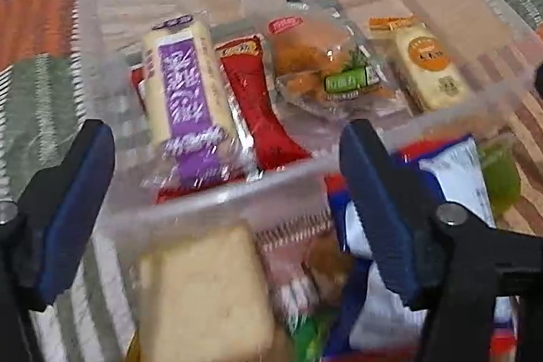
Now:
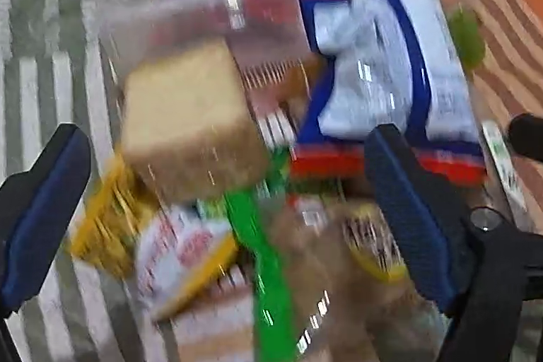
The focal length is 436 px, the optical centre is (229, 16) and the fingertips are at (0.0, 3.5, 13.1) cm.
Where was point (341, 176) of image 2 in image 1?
out of view
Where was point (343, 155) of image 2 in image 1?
[373, 357]
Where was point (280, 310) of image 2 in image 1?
out of view
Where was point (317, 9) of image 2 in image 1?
[347, 206]
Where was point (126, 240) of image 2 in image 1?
out of view
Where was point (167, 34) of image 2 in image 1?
[178, 227]
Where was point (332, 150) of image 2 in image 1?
[361, 357]
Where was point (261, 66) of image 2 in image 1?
[282, 224]
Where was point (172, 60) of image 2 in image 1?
[186, 242]
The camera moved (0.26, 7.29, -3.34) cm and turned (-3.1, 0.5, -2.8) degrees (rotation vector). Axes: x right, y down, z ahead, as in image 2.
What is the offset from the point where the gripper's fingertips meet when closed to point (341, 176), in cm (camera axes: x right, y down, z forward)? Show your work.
Same point in image 1: out of view, so can't triangulate
Estimated depth ≈ 16.6 cm
Right of the camera ≈ 4.6 cm
Down from the camera ≈ 6.6 cm
From the fingertips = (right, down, depth) − fingertips = (4.6, 6.6, 16.6) − (0.0, 3.5, 13.1) = (4.6, 3.1, 3.5) cm
If I closed now, would that point be between the fingertips? no
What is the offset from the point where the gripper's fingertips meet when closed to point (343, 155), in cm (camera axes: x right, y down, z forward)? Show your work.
Same point in image 1: (373, 357)
Lens distortion: too large to triangulate
Estimated depth ≈ 16.5 cm
Right of the camera ≈ 4.6 cm
Down from the camera ≈ 5.6 cm
From the fingertips = (right, down, depth) − fingertips = (4.6, 5.6, 16.5) − (0.0, 3.5, 13.1) = (4.6, 2.1, 3.4) cm
If I closed now, would that point be between the fingertips? no
